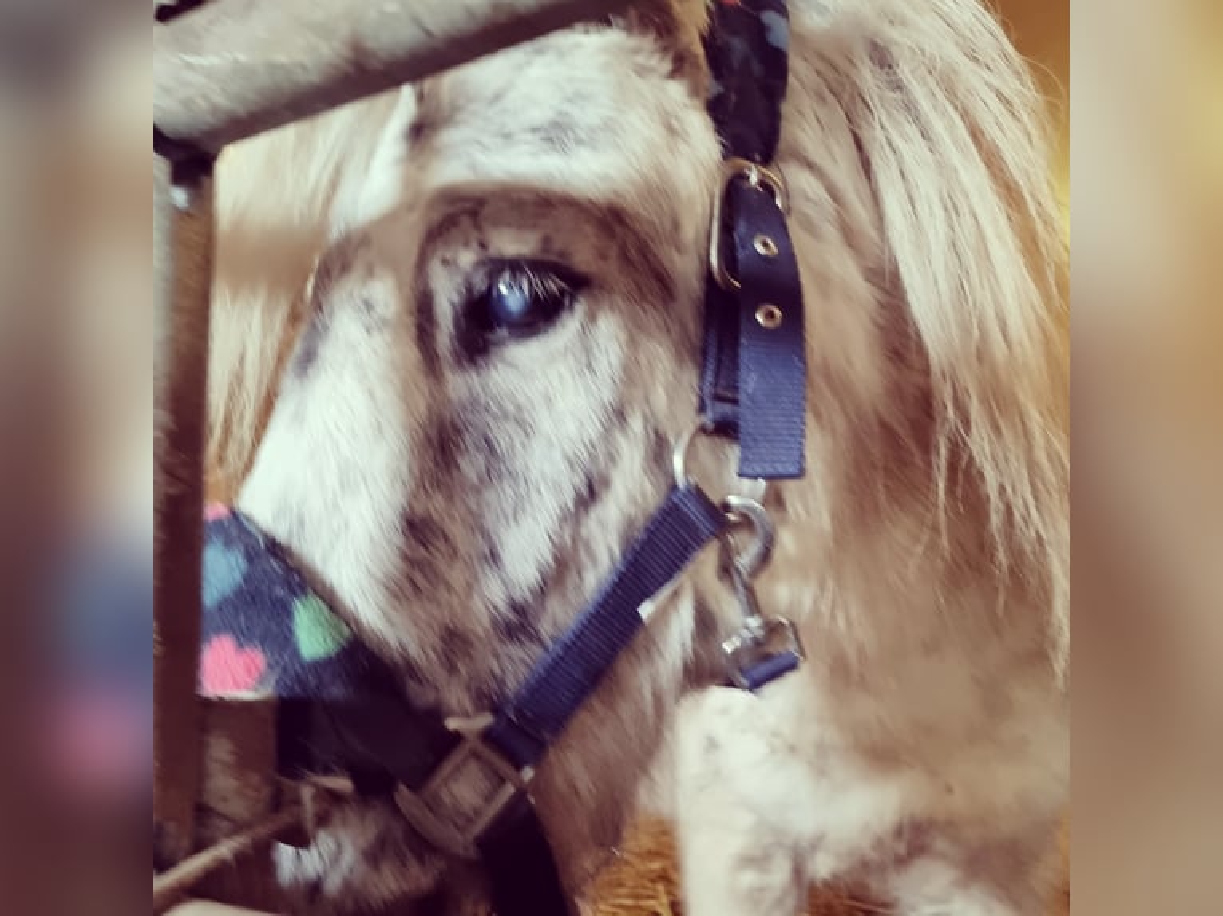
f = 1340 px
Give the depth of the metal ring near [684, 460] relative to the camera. 42 cm.
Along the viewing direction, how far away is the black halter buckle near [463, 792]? 41 cm.
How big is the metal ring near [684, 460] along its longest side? 3 cm.
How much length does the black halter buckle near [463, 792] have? 4 cm.
